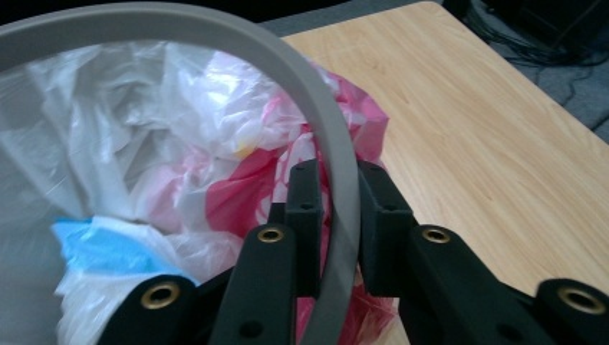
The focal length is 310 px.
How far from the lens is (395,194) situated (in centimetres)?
8.1

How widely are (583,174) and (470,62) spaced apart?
23.1 cm

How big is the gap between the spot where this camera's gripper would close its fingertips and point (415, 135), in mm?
350

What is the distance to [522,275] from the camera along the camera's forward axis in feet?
1.049

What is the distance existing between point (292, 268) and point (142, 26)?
0.169m

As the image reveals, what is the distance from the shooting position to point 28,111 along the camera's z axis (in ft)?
0.578

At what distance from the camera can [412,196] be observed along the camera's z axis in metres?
0.375

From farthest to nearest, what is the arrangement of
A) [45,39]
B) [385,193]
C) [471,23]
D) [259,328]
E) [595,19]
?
[471,23] > [595,19] > [45,39] > [385,193] > [259,328]

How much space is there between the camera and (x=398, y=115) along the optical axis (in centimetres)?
44.8

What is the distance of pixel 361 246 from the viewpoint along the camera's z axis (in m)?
0.087

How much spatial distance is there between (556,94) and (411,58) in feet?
3.750

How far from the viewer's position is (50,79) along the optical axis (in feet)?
0.576

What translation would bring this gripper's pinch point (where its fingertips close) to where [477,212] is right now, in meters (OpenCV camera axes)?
(0.193, 0.040, 0.248)

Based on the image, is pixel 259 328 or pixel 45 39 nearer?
pixel 259 328

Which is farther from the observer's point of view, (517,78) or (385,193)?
(517,78)

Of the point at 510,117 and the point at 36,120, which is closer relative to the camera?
the point at 36,120

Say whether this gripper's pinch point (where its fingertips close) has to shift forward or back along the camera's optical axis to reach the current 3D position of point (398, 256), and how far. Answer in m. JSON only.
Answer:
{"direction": "back", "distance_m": 0.036}

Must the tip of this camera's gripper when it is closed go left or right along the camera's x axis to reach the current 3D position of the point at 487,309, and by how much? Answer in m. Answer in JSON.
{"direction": "right", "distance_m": 0.021}

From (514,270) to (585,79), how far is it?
1.458 m

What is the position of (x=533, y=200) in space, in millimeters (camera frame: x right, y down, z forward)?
(271, 33, 365)

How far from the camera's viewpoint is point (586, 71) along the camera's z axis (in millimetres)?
1326

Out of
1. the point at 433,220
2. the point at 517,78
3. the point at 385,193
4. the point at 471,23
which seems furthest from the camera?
the point at 471,23

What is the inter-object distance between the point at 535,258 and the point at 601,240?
0.078 meters

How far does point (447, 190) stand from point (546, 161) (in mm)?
140

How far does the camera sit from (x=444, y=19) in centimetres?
57.4

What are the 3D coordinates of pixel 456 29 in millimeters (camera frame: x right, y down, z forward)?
(273, -256, 556)

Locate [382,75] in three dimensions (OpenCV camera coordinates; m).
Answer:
(0.126, -0.154, 0.497)
